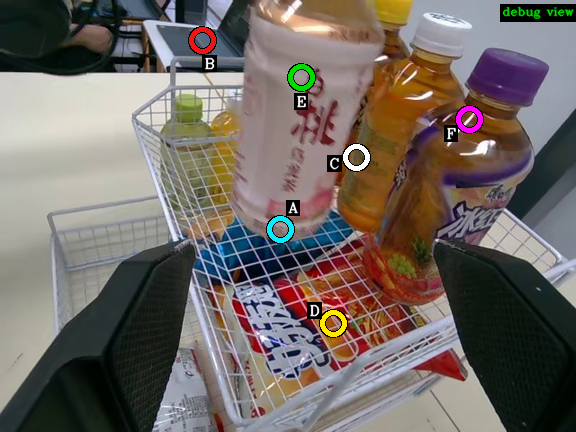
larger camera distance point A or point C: Point C
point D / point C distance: 0.131 meters
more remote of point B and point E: Point B
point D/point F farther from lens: Point D
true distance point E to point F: 0.086 meters
